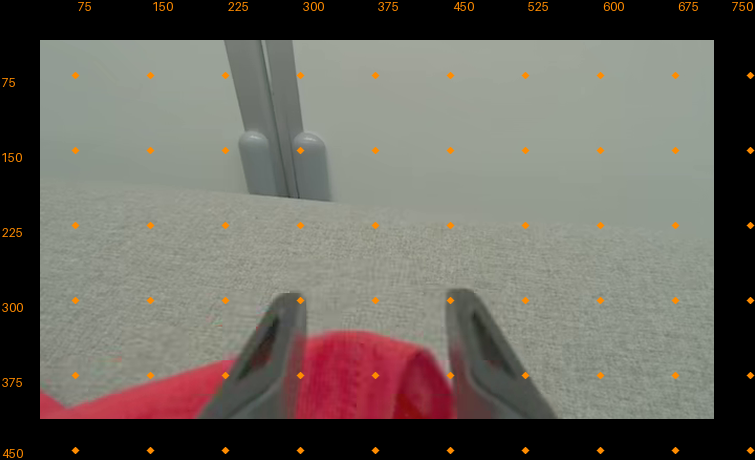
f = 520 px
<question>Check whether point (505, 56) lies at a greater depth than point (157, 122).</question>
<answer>No.</answer>
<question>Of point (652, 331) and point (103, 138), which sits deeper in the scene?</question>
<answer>point (103, 138)</answer>
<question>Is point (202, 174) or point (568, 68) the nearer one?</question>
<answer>point (568, 68)</answer>
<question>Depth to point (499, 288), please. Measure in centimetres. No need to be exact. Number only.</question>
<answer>25</answer>
